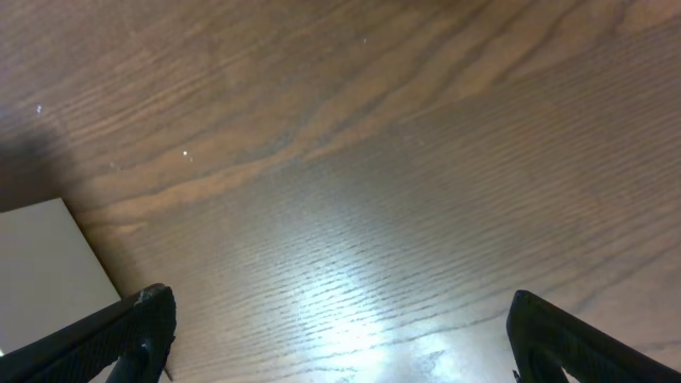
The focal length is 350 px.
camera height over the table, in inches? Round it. 10 inches
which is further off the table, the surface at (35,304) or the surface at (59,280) the surface at (35,304)
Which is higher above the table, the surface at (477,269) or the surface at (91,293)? the surface at (91,293)
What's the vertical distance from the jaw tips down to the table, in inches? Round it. 6 inches
